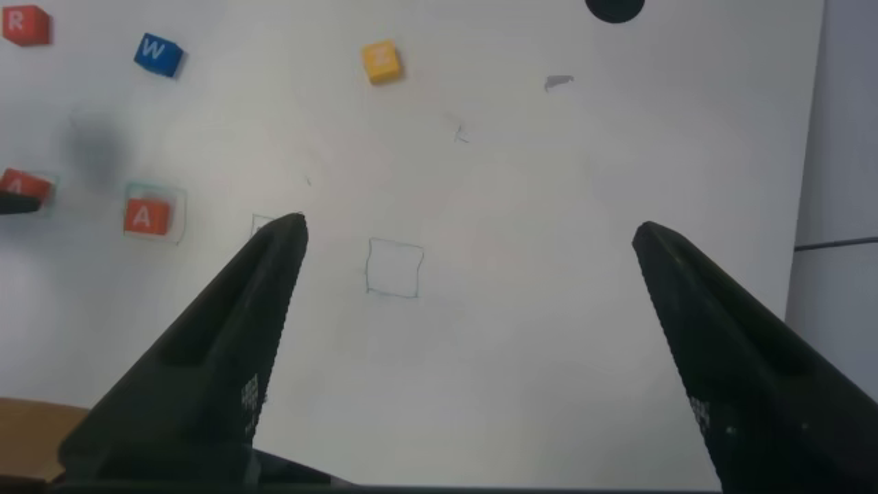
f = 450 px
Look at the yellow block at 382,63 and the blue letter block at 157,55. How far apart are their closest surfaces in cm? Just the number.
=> 17
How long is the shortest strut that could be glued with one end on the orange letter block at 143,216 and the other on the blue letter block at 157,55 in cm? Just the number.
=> 12
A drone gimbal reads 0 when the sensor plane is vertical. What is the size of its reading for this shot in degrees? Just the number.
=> 86
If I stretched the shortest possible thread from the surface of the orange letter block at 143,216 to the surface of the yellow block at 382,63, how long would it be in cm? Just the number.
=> 22
